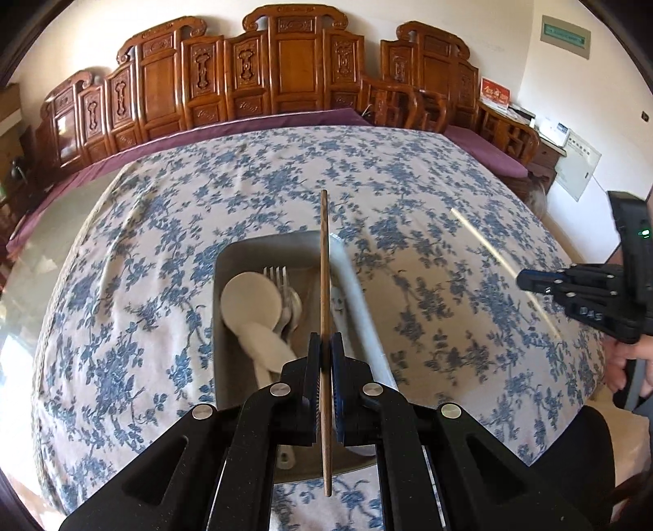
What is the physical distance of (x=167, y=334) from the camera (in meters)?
0.222

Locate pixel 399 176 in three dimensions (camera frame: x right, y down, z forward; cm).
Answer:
(14.1, -19.5, 44.3)

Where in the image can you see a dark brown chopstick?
(325,261)

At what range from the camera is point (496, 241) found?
0.348 metres

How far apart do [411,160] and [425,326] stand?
415 millimetres

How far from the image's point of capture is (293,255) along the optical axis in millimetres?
261

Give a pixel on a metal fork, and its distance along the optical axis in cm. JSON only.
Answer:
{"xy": [277, 277], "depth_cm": 23.8}

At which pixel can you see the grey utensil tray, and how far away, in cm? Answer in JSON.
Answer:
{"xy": [227, 261], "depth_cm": 22.8}

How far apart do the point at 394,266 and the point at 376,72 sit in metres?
1.325

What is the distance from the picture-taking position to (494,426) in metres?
0.176

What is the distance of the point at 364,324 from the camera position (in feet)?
0.671

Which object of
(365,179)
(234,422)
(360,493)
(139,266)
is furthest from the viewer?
(365,179)

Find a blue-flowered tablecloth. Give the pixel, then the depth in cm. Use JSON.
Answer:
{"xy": [409, 195], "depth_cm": 40.0}

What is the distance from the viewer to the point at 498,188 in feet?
1.569

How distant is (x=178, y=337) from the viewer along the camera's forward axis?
0.727 ft

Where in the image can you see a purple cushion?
(253, 127)

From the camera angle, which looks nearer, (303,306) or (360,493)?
(360,493)

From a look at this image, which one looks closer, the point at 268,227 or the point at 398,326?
the point at 398,326

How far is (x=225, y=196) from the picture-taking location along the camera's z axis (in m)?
0.372

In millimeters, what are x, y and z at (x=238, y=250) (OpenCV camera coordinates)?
(-86, -27, 235)

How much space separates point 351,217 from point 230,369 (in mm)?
254

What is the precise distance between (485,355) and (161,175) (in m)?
0.653

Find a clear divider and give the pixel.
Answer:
[352, 286]
